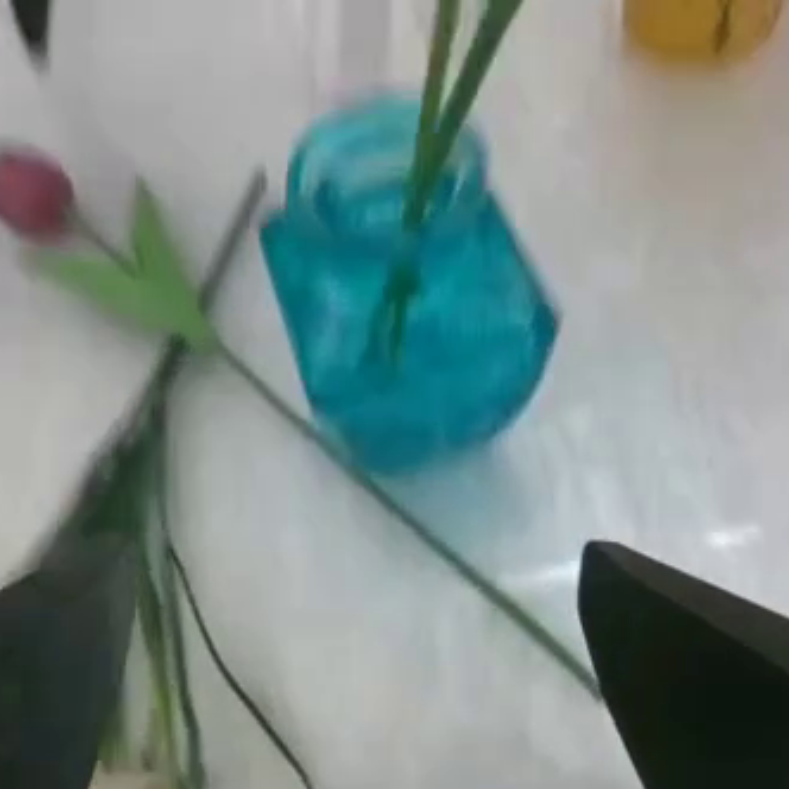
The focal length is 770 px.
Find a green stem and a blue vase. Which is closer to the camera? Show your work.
Green stem: at (279, 405), depth ≈ 29.7 cm
Blue vase: at (417, 400), depth ≈ 19.8 cm
Compare the depths: 19.8 < 29.7
Answer: blue vase
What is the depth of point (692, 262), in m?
0.283
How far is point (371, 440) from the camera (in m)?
0.218
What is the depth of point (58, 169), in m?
0.344
